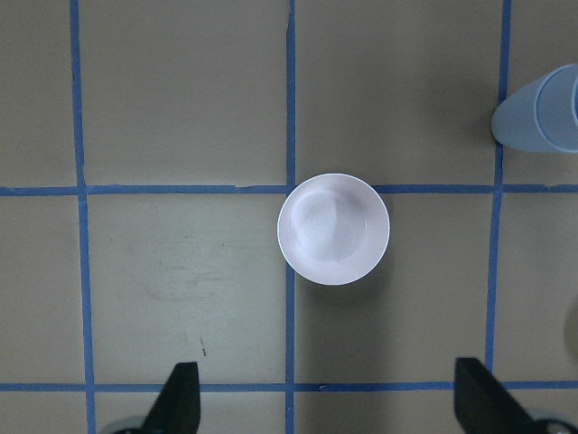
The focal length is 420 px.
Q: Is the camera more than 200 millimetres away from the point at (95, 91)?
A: yes
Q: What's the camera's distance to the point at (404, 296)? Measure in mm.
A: 492 millimetres
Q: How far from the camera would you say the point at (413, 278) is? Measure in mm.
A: 490 millimetres
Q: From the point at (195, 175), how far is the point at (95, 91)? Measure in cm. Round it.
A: 14 centimetres
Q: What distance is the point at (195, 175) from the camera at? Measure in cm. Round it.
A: 48 centimetres
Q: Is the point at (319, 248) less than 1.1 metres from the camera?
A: yes
